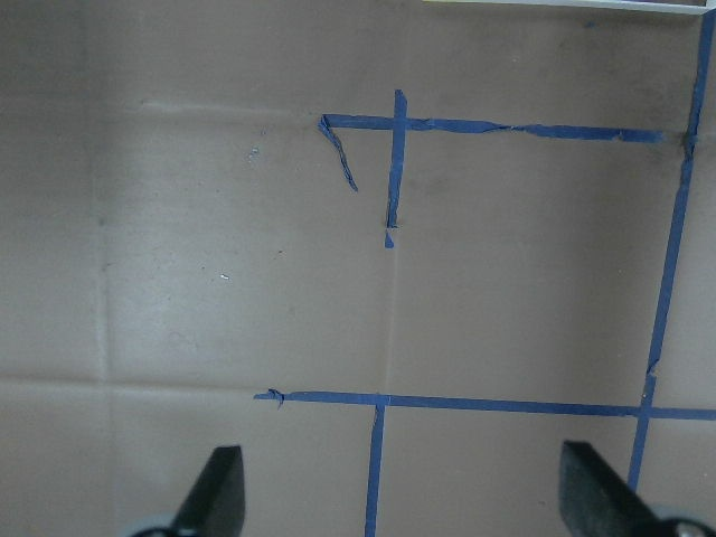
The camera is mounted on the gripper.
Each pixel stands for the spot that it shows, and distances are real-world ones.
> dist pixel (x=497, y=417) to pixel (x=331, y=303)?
7.2 inches.
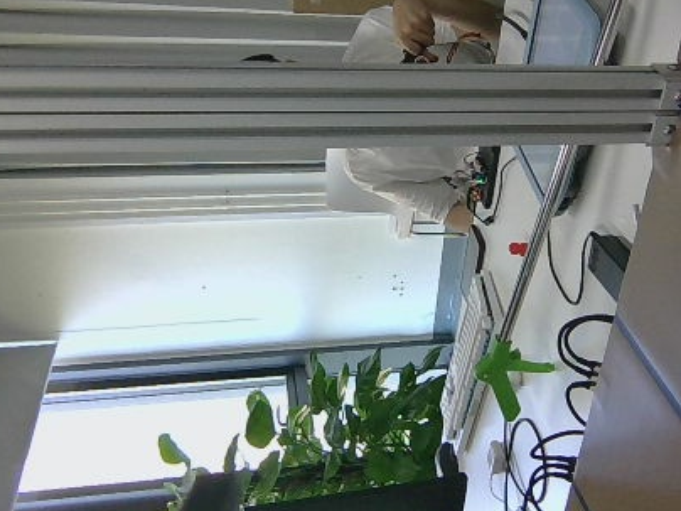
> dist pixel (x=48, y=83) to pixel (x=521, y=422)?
38.2 inches.
